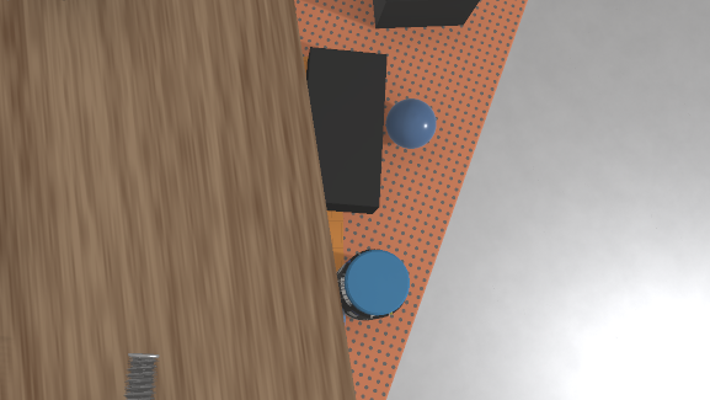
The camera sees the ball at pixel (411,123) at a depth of 85.5 cm.
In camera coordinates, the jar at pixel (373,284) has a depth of 76.4 cm.
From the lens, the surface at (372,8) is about 93.3 cm away.
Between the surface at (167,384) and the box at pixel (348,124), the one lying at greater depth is the box at pixel (348,124).
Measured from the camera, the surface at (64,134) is 31.6 cm away.
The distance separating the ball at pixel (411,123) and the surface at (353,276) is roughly 19.3 cm.
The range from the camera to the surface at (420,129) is 85.8 cm.
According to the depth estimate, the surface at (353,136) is 84.9 cm from the camera.
